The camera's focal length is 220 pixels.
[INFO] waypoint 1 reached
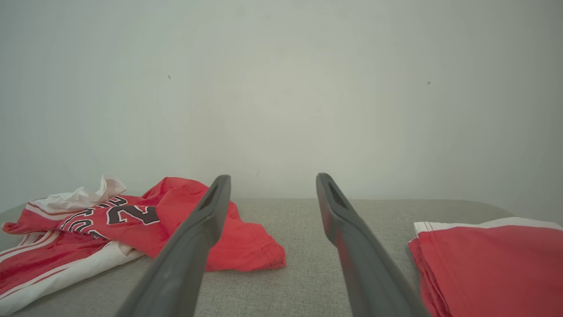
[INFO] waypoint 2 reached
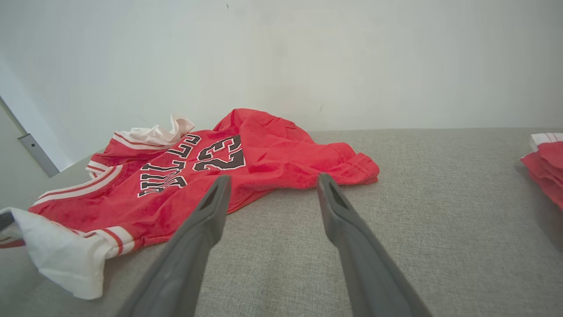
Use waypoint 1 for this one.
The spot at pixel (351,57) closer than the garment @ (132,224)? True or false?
false
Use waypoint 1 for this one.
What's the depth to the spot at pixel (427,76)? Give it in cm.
around 45.2 cm
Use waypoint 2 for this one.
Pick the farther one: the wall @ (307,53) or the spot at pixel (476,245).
the wall @ (307,53)
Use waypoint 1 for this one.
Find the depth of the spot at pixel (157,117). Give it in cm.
around 53.8 cm
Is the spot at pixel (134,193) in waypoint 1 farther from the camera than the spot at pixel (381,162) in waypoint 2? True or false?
true
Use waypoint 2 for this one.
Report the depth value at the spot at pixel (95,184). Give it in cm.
around 28.6 cm
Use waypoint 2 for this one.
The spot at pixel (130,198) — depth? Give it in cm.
around 26.8 cm
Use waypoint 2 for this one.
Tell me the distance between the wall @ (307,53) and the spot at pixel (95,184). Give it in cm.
around 46.4 cm
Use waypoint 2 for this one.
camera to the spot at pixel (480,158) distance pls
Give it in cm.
around 25.1 cm
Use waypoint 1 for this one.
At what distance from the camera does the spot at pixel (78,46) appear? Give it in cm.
around 50.4 cm
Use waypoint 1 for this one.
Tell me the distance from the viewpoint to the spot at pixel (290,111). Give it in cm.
around 50.2 cm
